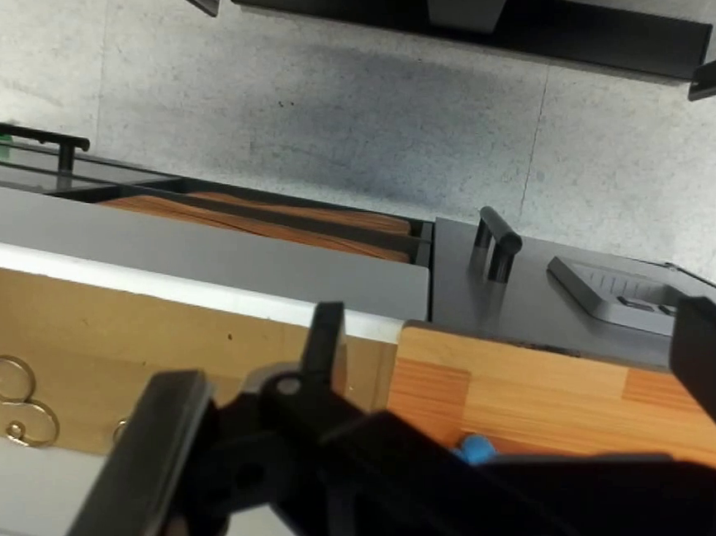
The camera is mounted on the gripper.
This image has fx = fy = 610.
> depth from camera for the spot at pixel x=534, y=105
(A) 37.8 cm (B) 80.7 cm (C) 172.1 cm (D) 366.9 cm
(B) 80.7 cm
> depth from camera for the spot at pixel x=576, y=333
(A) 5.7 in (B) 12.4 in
(B) 12.4 in
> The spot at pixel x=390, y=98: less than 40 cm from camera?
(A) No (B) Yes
(A) No
